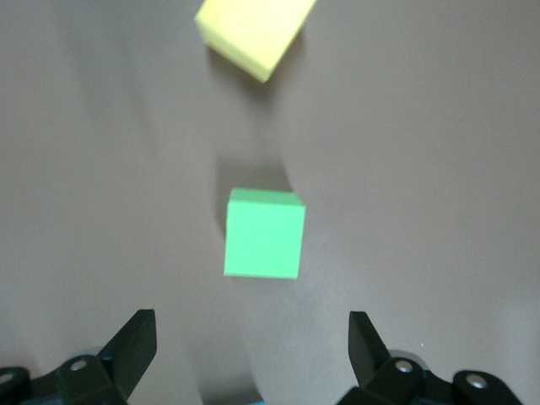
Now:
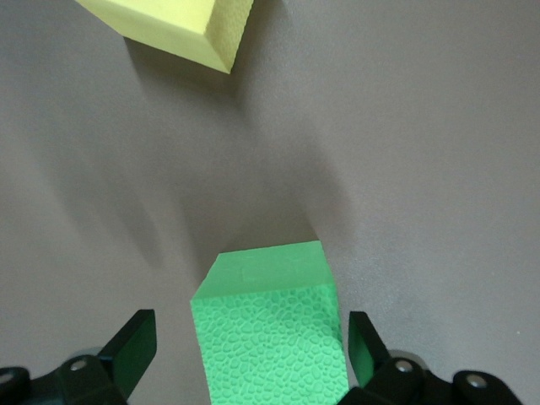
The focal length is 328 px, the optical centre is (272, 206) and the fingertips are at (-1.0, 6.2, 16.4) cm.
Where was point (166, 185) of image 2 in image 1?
[208, 139]
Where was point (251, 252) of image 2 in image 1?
[254, 189]
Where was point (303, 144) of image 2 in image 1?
[298, 134]
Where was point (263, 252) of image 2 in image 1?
[262, 190]
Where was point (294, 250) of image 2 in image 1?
[280, 194]
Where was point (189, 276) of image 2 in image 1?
[209, 197]
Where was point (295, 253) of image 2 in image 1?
[281, 195]
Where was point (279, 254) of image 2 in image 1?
[271, 194]
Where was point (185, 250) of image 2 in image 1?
[211, 181]
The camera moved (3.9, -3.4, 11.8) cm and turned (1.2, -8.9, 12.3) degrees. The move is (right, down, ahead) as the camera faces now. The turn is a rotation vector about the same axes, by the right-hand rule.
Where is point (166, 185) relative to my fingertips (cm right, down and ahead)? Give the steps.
Same point in image 1: (208, 139)
Lens distortion: small
Corrected for the turn = (208, 139) rotated by (-1.2, 8.9, -12.3) degrees = (248, 157)
Disparity in x = 248 - 166 = 82 px
Pixels from centre = 248 - 272 = -24 px
Depth = (focal length * move right - pixels from centre * move ahead) / disparity = (328 * 3.9 - (-24) * 11.8) / 82 = (1279.2 - (-283.2)) / 82 = 1562.4 / 82 = 19.1 cm
Right of the camera = (x - centre x) * depth / focal length = (166 - 272) * 19.1 / 328 = -6.2 cm
Down from the camera = (y - centre y) * depth / focal length = (185 - 206) * 19.1 / 328 = -1.2 cm
From the fingertips = (right, down, depth) - fingertips = (-6.2, -1.2, 19.1) - (-1.0, 6.2, 16.4) = (-5.2, -7.4, 2.7) cm
Between the fingers? no
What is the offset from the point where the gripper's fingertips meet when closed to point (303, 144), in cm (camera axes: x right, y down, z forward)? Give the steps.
Same point in image 1: (298, 134)
Lens distortion: small
Corrected for the turn = (298, 134) rotated by (-1.2, 8.9, -12.3) degrees = (334, 130)
Disparity in x = 334 - 303 = 31 px
Pixels from centre = 334 - 272 = 62 px
Depth = (focal length * move right - pixels from centre * move ahead) / disparity = (328 * 3.9 - 62 * 11.8) / 31 = (1279.2 - 731.6) / 31 = 547.6 / 31 = 17.7 cm
Right of the camera = (x - centre x) * depth / focal length = (303 - 272) * 17.7 / 328 = 1.7 cm
Down from the camera = (y - centre y) * depth / focal length = (144 - 206) * 17.7 / 328 = -3.3 cm
From the fingertips = (right, down, depth) - fingertips = (1.7, -3.3, 17.7) - (-1.0, 6.2, 16.4) = (2.7, -9.5, 1.3) cm
Between the fingers? no
